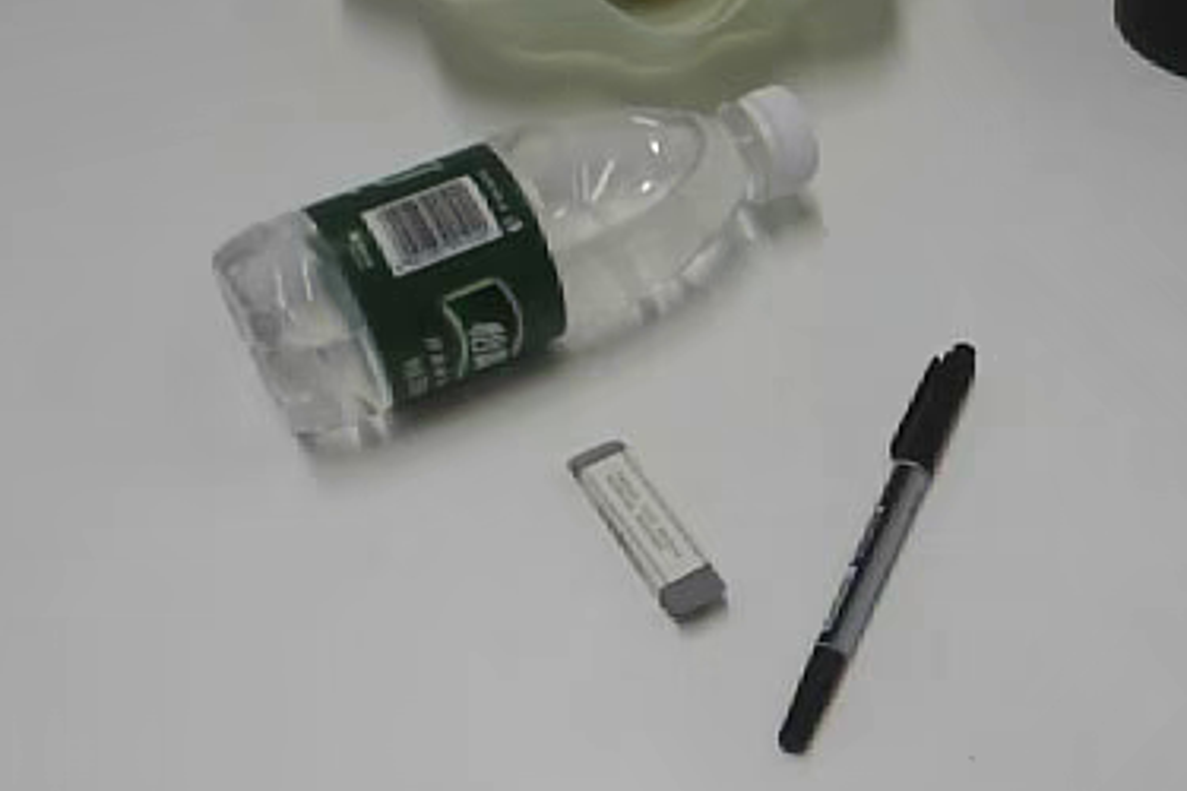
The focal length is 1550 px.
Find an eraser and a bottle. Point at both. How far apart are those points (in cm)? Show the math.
Eraser: pixel (672, 564), depth ~ 40.8 cm
Bottle: pixel (413, 286), depth ~ 41.0 cm
Difference across the image ~ 10.0 cm
Depth difference = 41.0 - 40.8 = 0.2 cm
Straight-line distance = sqrt(difference across the image**2 + depth difference**2) = sqrt(10.0**2 + 0.2**2) = 10.0 cm
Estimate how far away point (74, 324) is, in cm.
46.5
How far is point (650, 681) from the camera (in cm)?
40.0
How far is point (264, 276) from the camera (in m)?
0.412
